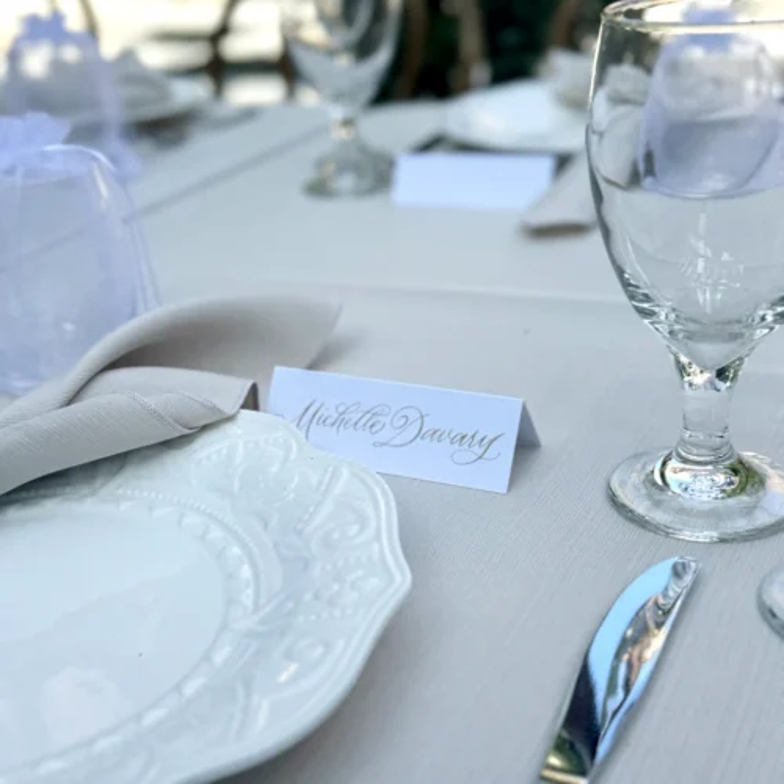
I need to know which is nearer the camera, the white decorative plate seen at (x=516, y=119) or the goblet stem seen at (x=704, y=436).
The goblet stem
Give me the range from the camera to the spot at pixel (x=7, y=620).
569mm
Give me the range from the camera to the spot at pixel (x=240, y=159).
1043mm
the depth at the spot at pixel (x=700, y=541)?
594mm
The spot at pixel (x=631, y=555) is how far from the camera?
593mm
Length of the straight line joining the white decorative plate seen at (x=516, y=119) and the goblet stem seen at (x=704, y=436)?
456mm
